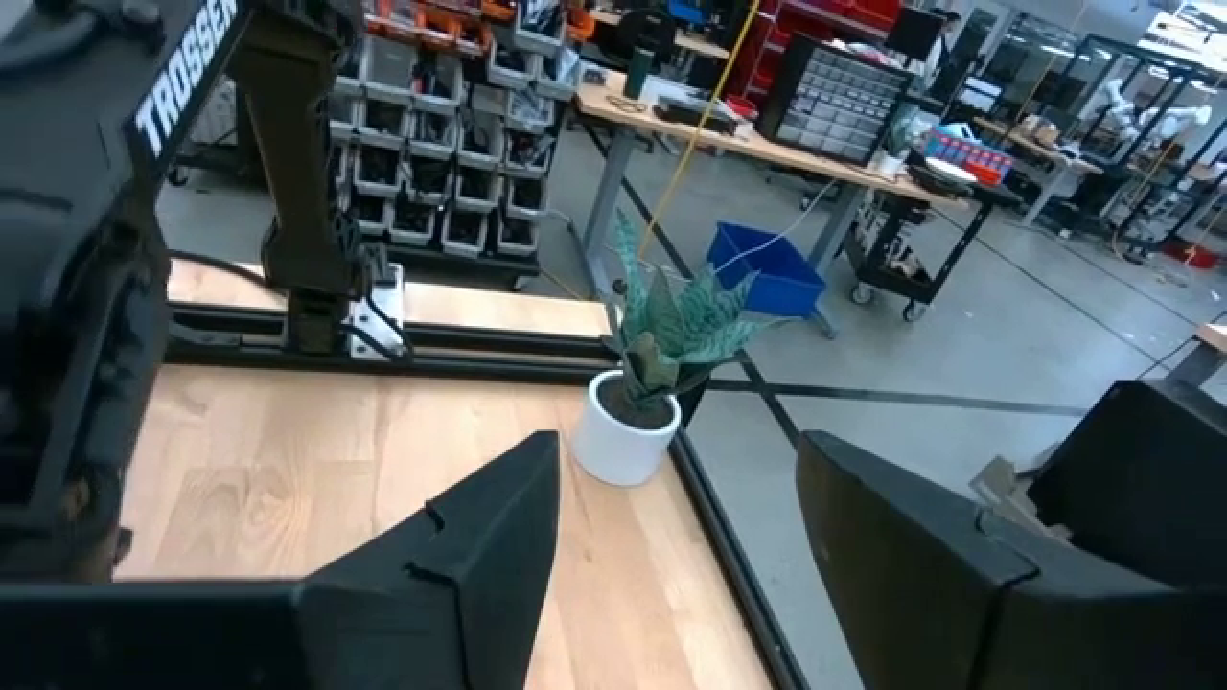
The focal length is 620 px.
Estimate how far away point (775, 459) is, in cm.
208.7
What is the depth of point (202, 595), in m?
0.04
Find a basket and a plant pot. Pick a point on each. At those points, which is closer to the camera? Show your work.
Basket: at (787, 290), depth ≈ 287.8 cm
Plant pot: at (620, 451), depth ≈ 58.9 cm
Compare the depths: 58.9 < 287.8
Closer: plant pot
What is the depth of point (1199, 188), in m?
5.10
